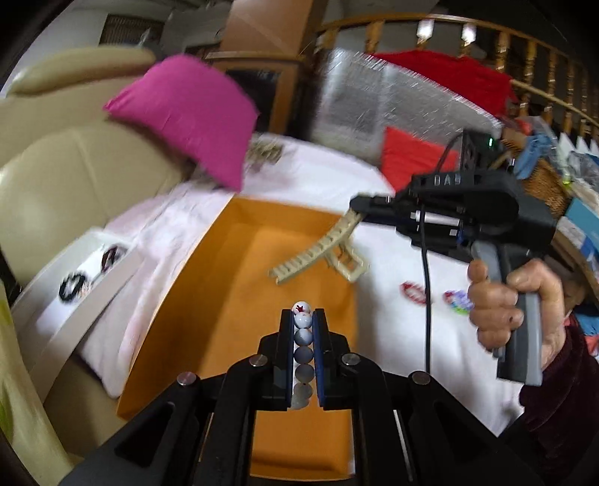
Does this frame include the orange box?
Yes.
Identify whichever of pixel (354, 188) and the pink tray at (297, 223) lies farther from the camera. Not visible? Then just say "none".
none
